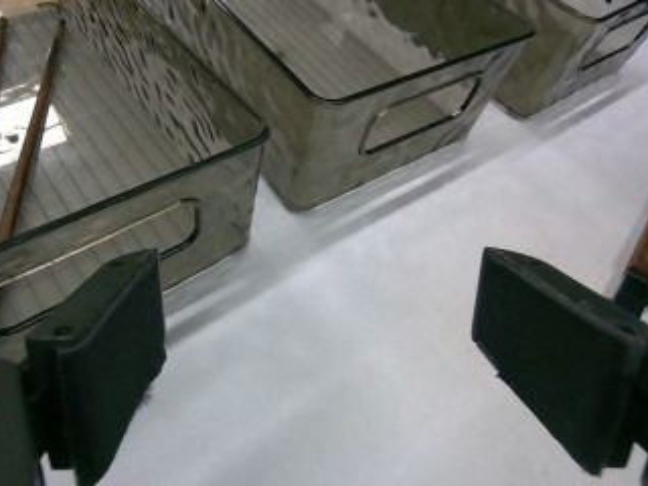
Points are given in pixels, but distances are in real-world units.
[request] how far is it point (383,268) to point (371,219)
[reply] approximately 32 mm
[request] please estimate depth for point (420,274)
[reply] approximately 237 mm
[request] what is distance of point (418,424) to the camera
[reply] approximately 192 mm
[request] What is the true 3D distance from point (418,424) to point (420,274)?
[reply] approximately 77 mm
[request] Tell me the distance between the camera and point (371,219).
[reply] approximately 252 mm
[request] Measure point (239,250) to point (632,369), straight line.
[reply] approximately 179 mm
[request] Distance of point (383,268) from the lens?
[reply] approximately 235 mm
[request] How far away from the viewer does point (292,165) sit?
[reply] approximately 218 mm
